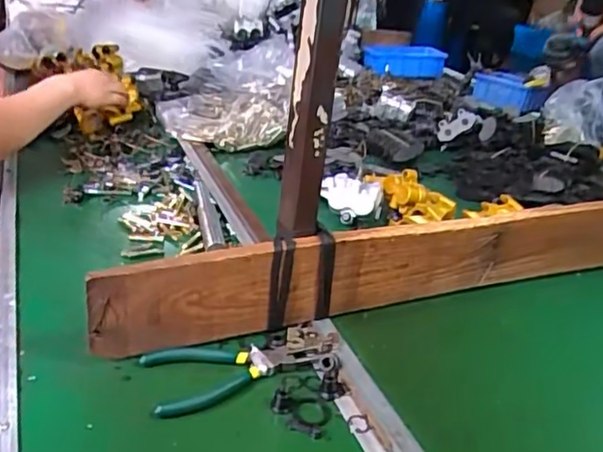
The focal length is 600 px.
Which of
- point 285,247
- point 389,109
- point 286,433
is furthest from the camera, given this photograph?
point 389,109

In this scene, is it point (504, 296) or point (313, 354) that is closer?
point (313, 354)

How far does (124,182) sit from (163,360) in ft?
1.23

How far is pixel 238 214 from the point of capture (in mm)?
820

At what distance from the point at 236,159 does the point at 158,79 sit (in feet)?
0.95

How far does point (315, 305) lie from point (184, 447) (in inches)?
7.69

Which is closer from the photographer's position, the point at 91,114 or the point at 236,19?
the point at 91,114

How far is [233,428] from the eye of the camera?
1.591ft

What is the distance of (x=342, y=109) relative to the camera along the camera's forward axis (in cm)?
125.2

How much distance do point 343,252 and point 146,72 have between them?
74.4cm

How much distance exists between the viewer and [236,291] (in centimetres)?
55.1

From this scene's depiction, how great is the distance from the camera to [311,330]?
1.946 ft

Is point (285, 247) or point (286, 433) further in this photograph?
point (285, 247)

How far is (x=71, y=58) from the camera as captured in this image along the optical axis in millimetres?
1188

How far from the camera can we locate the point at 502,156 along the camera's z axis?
1069 millimetres

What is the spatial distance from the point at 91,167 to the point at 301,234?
438 millimetres

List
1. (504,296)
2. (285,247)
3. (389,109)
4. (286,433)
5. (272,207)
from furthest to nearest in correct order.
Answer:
(389,109)
(272,207)
(504,296)
(285,247)
(286,433)

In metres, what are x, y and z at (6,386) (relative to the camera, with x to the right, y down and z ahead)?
(-0.237, 0.129, 0.486)

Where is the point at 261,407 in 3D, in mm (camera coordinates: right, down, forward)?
(-33, 153, 509)

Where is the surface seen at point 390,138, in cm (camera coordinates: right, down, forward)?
(15.3, -15.1, 103.7)

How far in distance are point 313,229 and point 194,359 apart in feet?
0.54

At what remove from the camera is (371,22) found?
2054mm

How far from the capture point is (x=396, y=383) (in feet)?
1.85
